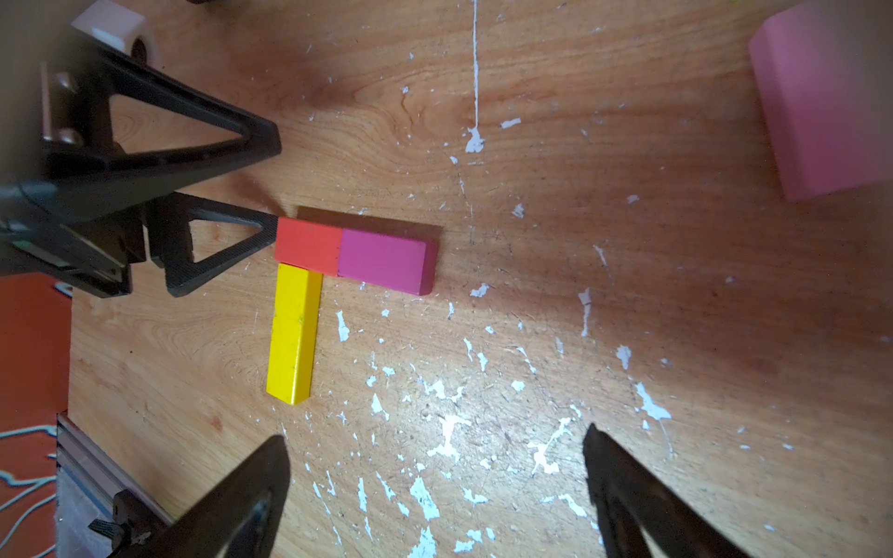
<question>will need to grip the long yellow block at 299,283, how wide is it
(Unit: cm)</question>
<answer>I'd estimate 3.3 cm.</answer>
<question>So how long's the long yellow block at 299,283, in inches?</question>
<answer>around 3.5 in</answer>
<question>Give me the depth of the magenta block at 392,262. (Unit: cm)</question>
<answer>The magenta block at 392,262 sits about 18.1 cm away.</answer>
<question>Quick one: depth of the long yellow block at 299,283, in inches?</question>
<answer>That's 8.6 in.</answer>
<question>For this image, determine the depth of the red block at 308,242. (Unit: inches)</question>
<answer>The depth is 8.3 in.</answer>
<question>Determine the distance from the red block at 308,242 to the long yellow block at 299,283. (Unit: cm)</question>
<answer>The distance is about 2.8 cm.</answer>
